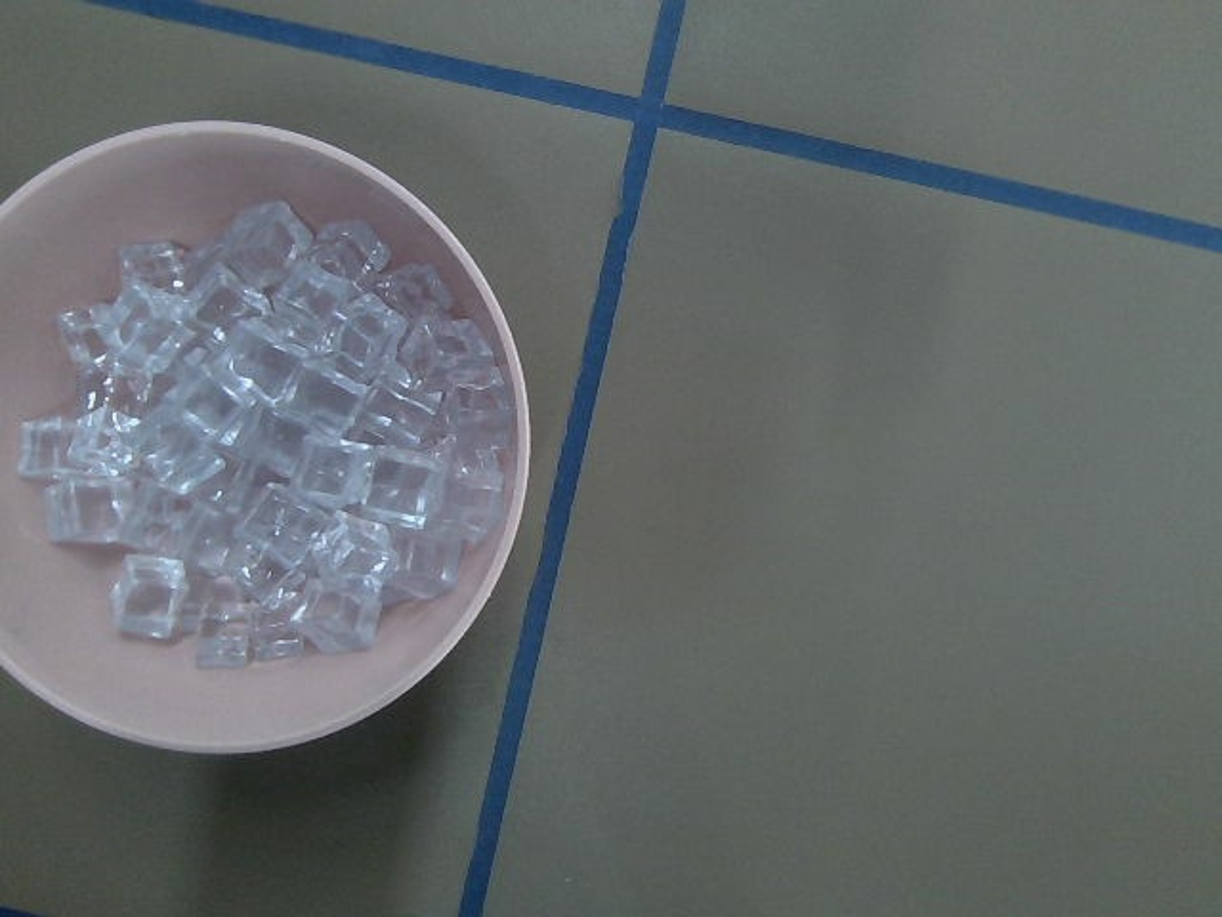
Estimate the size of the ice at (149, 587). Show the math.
Actual size ≈ 2.9 cm
Edge pixels: (142, 634), (154, 557)
Size in the image = √((154 − 142)² + (634 − 557)²) = 78 px
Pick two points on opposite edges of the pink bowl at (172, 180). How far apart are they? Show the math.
Actual size ≈ 19.8 cm
Edge pixels: (264, 127), (264, 747)
Size in the image = 747 − 127 = 620 px
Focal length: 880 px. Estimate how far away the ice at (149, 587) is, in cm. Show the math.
Depth = focal length × actual size ÷ size in the image = 880 × 2.9 ÷ 78 = 32.7 cm
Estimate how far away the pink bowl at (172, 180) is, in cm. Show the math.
Depth = focal length × actual size ÷ size in the image = 880 × 19.8 ÷ 620 = 28.1 cm
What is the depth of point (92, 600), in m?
0.33
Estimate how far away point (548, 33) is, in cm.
37.3
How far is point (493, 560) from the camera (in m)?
0.29
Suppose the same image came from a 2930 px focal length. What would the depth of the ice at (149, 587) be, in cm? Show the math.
Depth = focal length × actual size ÷ size in the image = 2930 × 2.9 ÷ 78 = 108.9 cm
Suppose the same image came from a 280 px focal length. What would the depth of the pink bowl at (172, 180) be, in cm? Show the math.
Depth = focal length × actual size ÷ size in the image = 280 × 19.8 ÷ 620 = 8.9 cm
